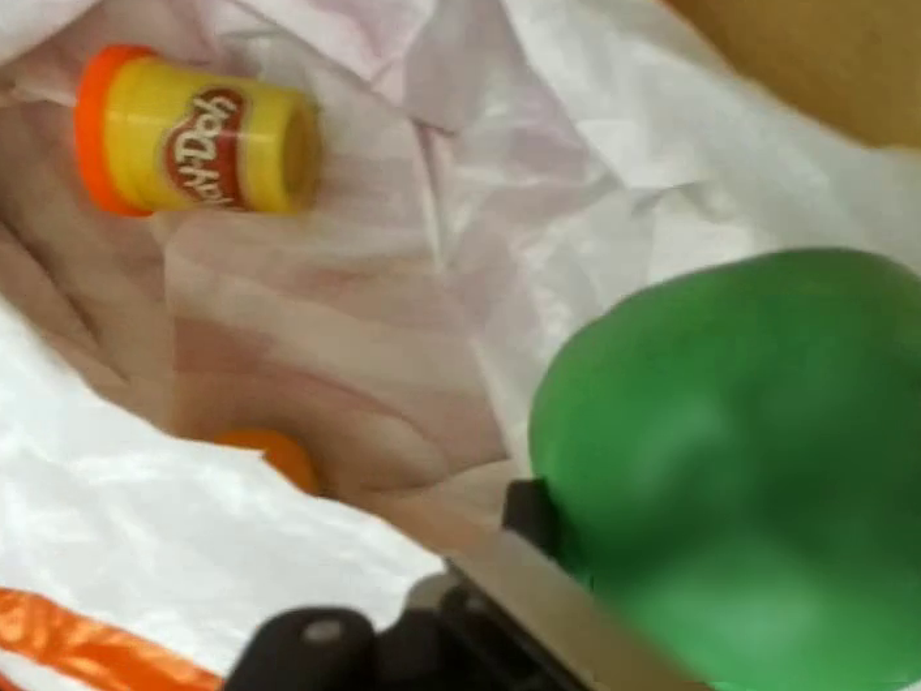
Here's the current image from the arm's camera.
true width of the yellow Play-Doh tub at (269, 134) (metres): 0.040
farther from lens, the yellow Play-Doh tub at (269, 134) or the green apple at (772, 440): yellow Play-Doh tub
